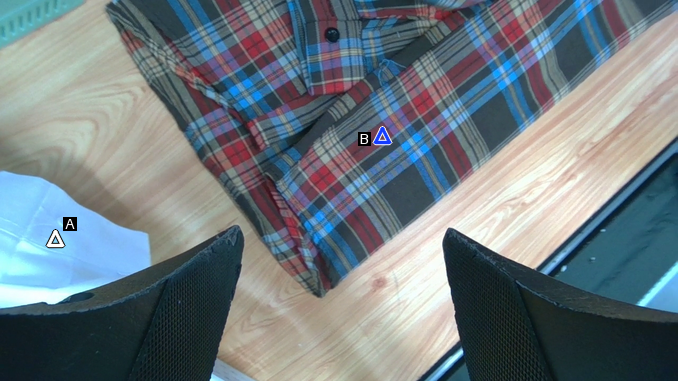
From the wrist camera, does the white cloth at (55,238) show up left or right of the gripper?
Left
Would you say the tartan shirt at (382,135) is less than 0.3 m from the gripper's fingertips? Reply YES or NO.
YES
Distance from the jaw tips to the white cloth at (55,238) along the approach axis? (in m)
0.019 m
